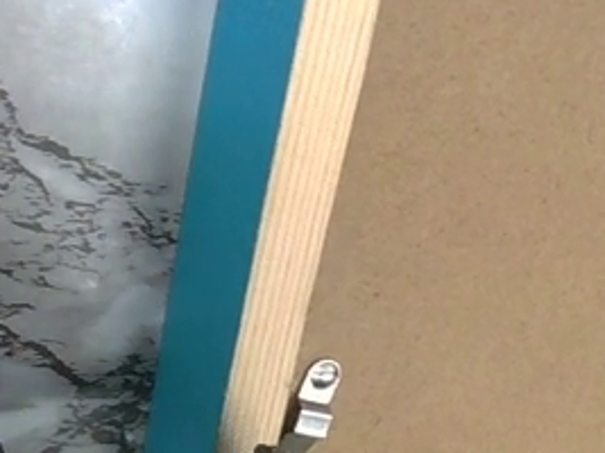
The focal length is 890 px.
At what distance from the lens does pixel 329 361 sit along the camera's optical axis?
17.9 centimetres

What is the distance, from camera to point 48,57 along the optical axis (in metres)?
0.128

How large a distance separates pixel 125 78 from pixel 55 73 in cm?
1.2

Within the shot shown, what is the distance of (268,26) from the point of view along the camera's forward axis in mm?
142

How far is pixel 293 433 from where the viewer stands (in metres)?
0.179

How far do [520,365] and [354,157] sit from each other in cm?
7.3

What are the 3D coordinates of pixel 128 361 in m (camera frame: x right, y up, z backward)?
(-0.031, -0.024, -0.155)

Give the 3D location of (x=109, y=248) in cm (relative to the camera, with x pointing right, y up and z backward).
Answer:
(-3.2, -0.3, -14.5)

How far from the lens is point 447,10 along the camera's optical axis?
6.69 inches

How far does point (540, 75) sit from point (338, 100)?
55 mm

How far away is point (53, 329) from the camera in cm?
14.3

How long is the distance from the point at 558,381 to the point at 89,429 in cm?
11.7

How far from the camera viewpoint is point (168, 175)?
149mm

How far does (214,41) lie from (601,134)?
0.097m

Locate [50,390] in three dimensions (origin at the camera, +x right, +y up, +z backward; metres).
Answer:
(-0.043, -0.028, -0.146)

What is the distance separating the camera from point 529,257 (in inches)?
7.91

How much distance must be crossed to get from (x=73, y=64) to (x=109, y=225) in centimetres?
2.7

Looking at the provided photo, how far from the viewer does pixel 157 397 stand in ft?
0.522
